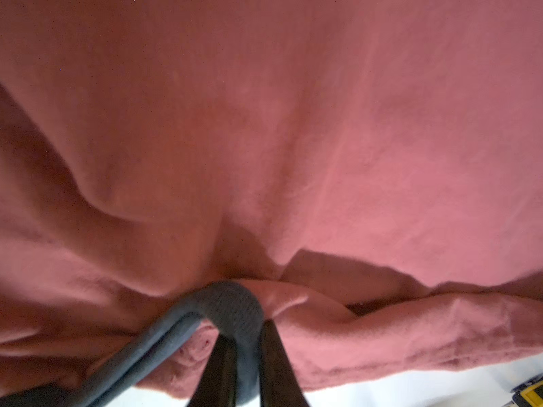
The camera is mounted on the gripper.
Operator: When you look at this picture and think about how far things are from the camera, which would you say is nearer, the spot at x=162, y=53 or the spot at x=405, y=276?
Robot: the spot at x=162, y=53
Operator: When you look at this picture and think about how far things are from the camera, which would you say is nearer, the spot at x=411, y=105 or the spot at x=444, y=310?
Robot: the spot at x=411, y=105
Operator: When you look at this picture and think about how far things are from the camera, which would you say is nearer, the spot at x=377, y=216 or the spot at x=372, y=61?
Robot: the spot at x=372, y=61
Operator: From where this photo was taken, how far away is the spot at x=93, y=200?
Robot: approximately 6.6 cm
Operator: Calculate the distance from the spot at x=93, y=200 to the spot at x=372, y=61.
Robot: approximately 9.6 cm
